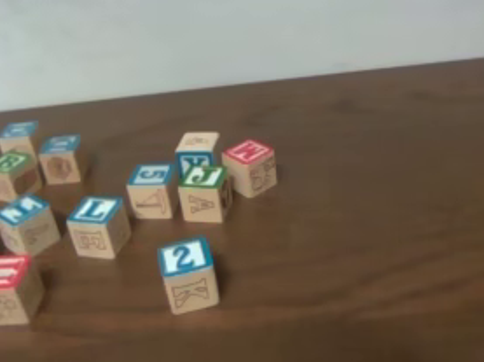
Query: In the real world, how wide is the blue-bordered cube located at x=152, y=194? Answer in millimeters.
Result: 34 millimeters
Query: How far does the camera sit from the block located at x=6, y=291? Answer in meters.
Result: 0.329 meters
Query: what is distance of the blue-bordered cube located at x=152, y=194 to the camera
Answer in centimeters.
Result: 40.9 centimeters
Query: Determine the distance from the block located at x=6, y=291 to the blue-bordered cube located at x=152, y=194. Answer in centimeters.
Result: 12.0 centimeters
